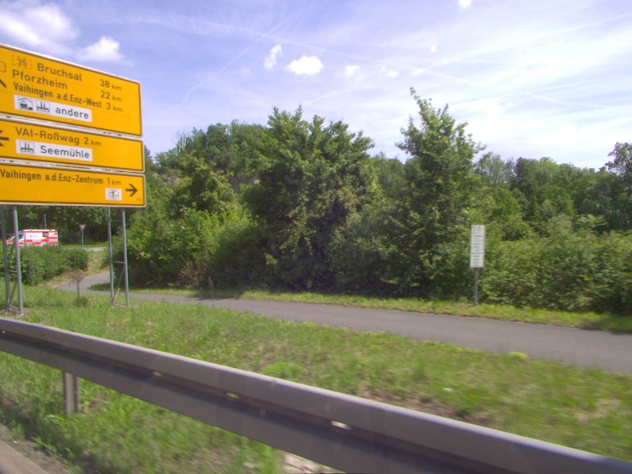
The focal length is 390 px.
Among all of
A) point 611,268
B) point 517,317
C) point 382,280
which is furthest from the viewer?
point 382,280

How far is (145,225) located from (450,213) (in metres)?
19.1

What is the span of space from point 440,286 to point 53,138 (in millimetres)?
9489

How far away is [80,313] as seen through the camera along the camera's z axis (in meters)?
6.97

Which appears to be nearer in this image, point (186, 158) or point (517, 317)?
point (517, 317)

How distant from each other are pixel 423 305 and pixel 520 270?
2.98 m

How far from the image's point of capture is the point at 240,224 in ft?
55.9

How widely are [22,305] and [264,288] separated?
280 inches

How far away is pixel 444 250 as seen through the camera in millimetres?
10331

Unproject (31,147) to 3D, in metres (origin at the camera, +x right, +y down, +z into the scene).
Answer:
(-5.54, -1.67, 7.82)

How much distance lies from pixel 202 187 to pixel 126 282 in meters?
8.02

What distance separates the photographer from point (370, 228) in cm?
1191

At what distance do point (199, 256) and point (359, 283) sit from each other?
911cm

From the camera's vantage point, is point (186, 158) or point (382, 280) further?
point (186, 158)

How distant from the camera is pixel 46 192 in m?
8.01

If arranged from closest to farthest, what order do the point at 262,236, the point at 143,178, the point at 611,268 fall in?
the point at 611,268 → the point at 143,178 → the point at 262,236

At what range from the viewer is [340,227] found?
44.3ft

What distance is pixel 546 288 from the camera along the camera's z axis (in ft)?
29.4

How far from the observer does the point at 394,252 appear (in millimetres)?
10924

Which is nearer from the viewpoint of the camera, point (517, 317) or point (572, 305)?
point (517, 317)

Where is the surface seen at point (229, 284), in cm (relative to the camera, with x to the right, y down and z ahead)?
(-352, 187, 1605)

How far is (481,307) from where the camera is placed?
27.3ft

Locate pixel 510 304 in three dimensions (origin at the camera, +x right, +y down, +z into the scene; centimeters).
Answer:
(466, 154, 908)
